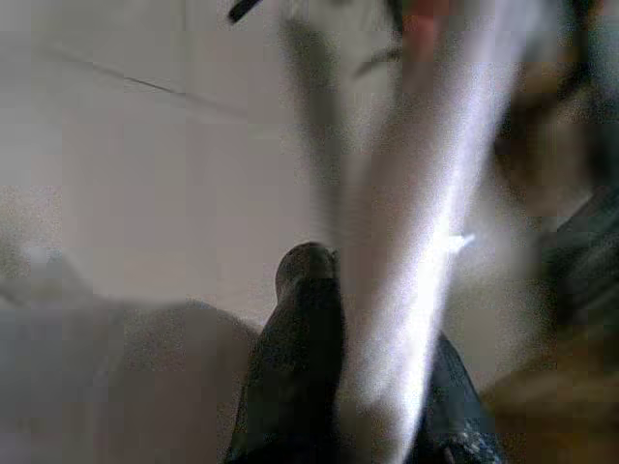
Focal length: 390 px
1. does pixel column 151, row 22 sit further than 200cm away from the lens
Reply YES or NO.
NO
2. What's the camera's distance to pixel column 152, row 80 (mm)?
Around 774mm
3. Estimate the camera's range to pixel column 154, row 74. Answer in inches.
Around 30.6in
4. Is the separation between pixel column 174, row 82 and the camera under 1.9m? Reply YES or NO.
YES
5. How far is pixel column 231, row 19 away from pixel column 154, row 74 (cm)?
Around 25.8cm
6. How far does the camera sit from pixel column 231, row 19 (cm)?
Around 91.0cm
